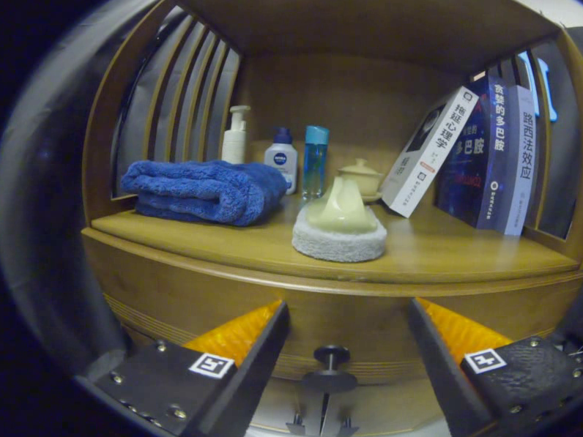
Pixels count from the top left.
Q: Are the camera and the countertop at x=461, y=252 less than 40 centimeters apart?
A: Yes.
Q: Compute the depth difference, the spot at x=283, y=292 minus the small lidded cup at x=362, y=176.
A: -21.3 centimeters.
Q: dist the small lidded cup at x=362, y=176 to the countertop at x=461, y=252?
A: 21.9 centimeters.
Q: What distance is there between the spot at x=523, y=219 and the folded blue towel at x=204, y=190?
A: 39.0 centimeters.
